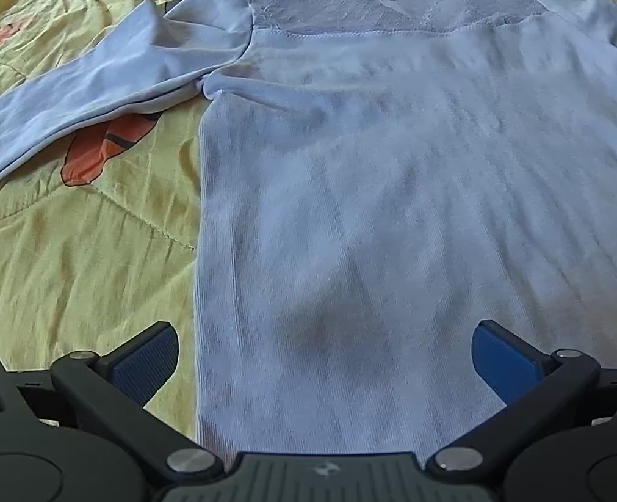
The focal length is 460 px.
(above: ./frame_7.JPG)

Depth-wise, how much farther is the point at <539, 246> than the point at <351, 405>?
2.5cm

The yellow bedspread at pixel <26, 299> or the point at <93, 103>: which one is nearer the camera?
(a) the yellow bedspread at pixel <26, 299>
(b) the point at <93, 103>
a

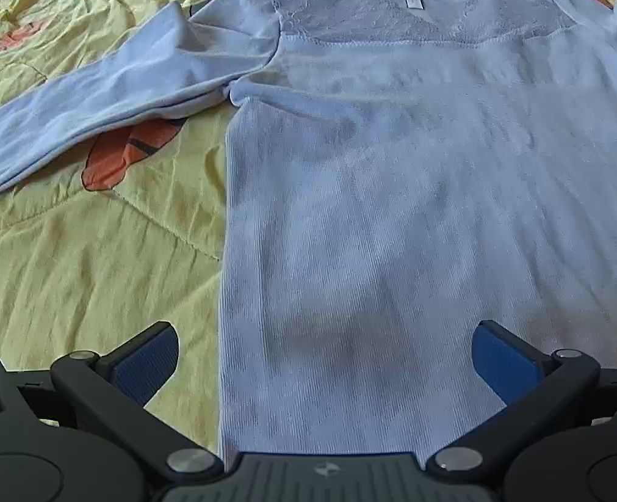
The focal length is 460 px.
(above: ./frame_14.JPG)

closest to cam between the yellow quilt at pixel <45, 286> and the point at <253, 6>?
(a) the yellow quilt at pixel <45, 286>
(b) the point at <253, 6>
a

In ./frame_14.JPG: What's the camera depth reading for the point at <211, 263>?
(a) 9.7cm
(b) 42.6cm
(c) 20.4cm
c

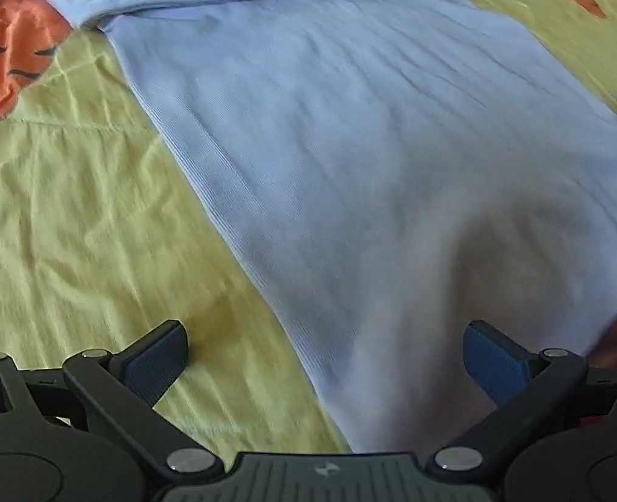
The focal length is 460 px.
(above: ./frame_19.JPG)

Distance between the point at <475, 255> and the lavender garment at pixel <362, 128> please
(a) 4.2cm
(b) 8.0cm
b

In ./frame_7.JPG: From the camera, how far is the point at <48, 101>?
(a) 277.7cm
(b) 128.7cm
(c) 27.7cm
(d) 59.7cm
c

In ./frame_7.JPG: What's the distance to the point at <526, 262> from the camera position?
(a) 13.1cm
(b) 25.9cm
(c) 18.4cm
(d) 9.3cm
c

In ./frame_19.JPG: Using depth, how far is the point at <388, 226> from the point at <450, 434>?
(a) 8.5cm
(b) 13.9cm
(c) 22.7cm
a

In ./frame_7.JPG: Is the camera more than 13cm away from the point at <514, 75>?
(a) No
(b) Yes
b

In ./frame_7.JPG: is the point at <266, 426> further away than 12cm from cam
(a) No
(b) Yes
b

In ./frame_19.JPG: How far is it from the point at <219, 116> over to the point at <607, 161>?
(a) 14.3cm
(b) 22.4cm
b

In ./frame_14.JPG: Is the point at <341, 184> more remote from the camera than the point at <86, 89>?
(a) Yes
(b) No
b

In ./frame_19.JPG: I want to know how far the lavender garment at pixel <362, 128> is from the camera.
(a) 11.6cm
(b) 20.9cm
b

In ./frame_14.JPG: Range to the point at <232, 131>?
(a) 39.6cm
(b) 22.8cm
b

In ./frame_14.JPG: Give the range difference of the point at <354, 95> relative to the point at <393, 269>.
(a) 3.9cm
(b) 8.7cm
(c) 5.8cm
c

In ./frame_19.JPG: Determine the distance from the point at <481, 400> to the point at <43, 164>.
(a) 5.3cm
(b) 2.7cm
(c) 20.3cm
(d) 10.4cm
c

